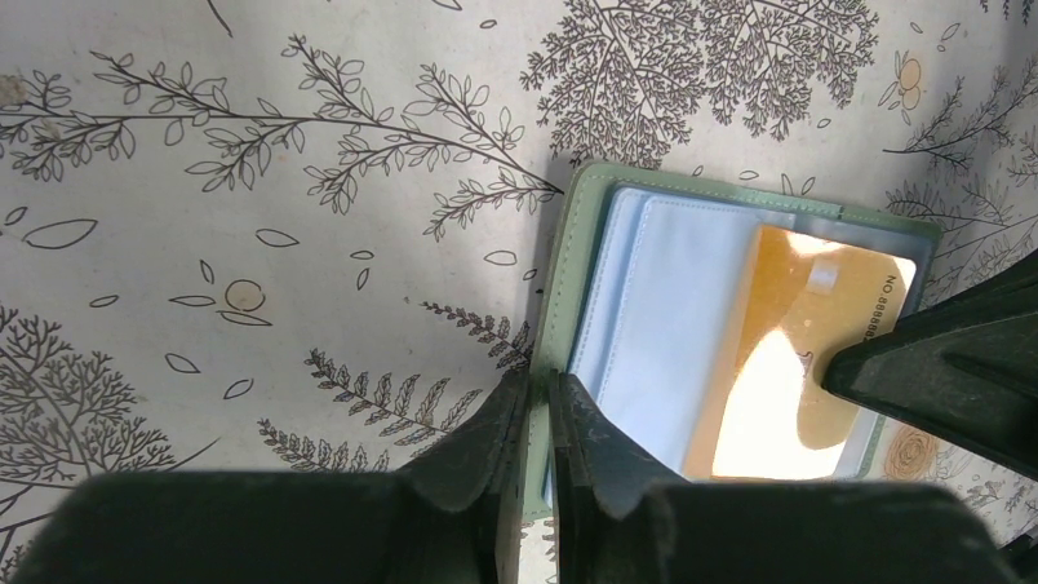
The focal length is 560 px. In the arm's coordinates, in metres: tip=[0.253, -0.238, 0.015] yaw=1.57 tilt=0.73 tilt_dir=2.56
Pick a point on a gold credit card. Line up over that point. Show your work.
Gold credit card: at (823, 293)
Going straight down, the gripper lands at: (537, 381)
Offset right in the image: about 0.095 m
Offset up in the image: about 0.017 m
Image right, in the arm's axes = (cos(yaw), sin(yaw)) = (cos(1.57), sin(1.57)) = (0.001, 1.000)
Image up, in the arm's axes = (-sin(yaw), cos(yaw)) = (-1.000, 0.001)
Move = offset right * image right + offset up * image up = 0.095 * (0.001, 1.000) + 0.017 * (-1.000, 0.001) = (-0.017, 0.095) m
Goal = tip + move = (0.253, -0.238) + (-0.017, 0.095) = (0.236, -0.143) m
Length of the move = sqrt((-0.017)^2 + 0.095^2) = 0.097 m
Lined up already (within 0.02 m)? 0.097 >= 0.02, so no
